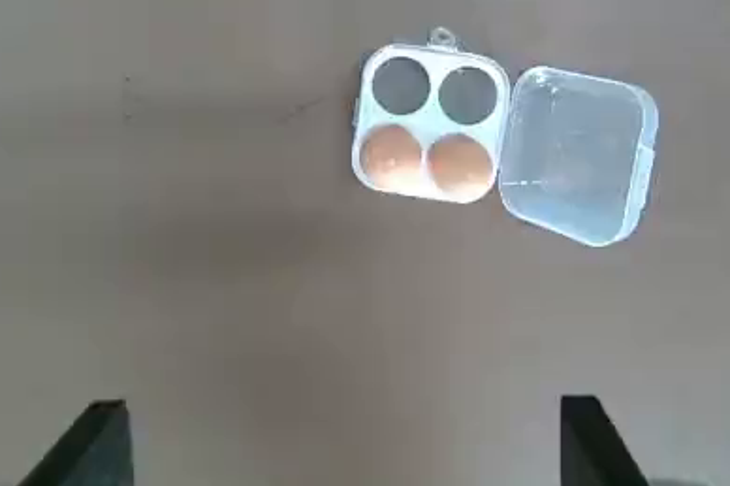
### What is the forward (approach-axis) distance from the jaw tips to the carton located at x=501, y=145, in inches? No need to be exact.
14 inches

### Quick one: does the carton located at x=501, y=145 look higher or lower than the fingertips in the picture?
Higher

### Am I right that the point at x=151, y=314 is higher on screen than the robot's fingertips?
Yes

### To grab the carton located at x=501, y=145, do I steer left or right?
Right

